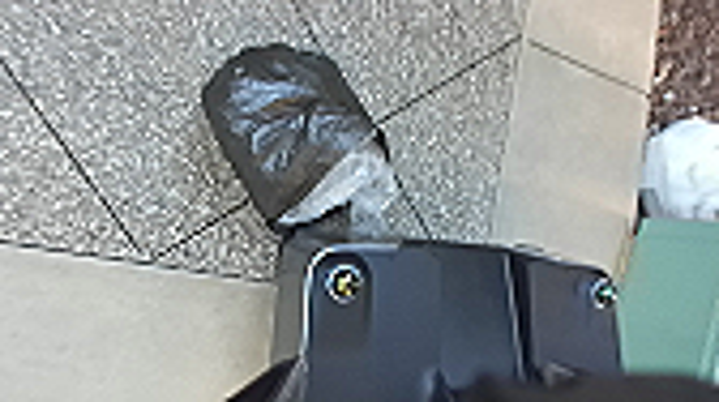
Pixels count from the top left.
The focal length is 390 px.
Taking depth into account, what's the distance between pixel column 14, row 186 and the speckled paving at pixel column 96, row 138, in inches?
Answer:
6.1 inches
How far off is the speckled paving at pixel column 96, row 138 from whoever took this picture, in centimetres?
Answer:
73.1 centimetres
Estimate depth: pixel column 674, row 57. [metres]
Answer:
1.388 metres
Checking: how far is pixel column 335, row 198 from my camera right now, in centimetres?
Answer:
70.3 centimetres
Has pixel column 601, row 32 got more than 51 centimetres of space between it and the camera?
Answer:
yes
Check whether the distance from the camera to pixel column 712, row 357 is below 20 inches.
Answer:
no
